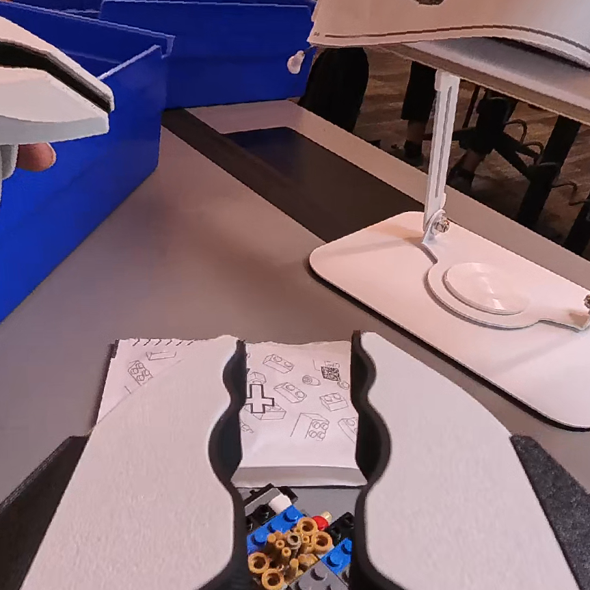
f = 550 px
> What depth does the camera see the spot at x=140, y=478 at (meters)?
About 0.082 meters.
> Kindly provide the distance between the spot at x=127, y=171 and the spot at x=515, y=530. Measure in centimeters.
41.7 centimeters or so.
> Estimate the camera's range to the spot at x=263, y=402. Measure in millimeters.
Approximately 274 millimeters.
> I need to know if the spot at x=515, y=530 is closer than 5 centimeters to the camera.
no
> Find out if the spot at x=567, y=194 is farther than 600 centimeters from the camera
no
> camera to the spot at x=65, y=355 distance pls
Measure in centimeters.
Its depth is about 29.5 centimeters.
